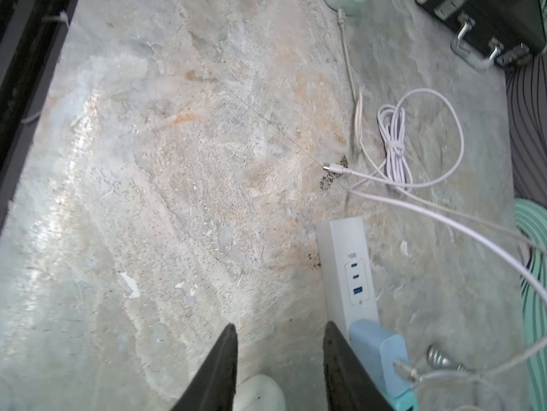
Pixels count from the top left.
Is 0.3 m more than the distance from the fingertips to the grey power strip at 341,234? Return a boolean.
True
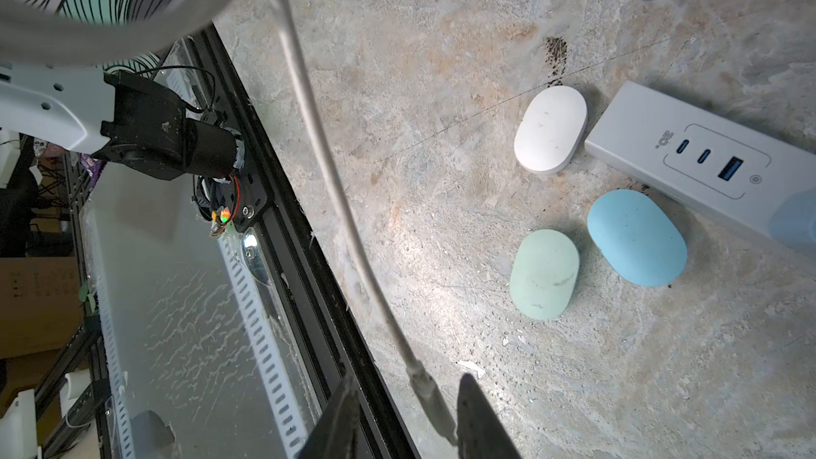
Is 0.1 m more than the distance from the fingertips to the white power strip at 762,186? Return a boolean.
False
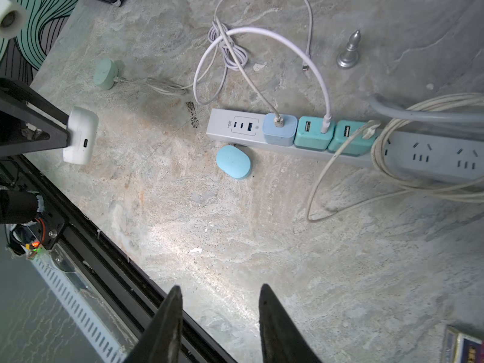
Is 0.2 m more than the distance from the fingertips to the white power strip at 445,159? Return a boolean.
False
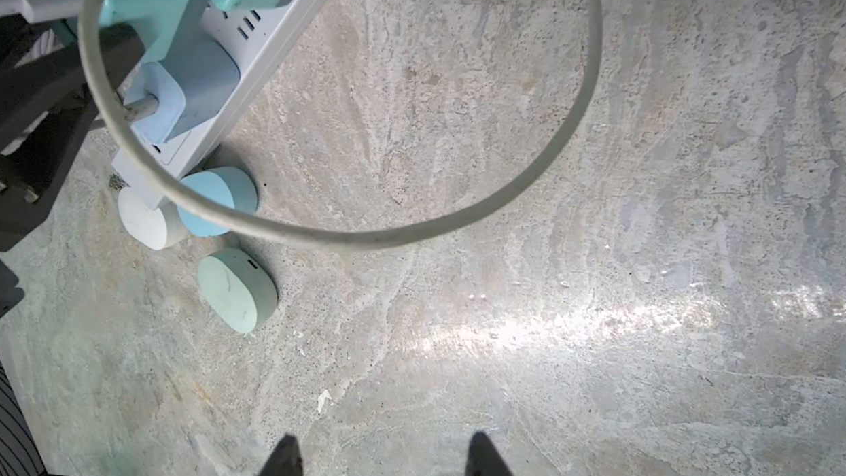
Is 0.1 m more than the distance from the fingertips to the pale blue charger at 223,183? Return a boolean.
False
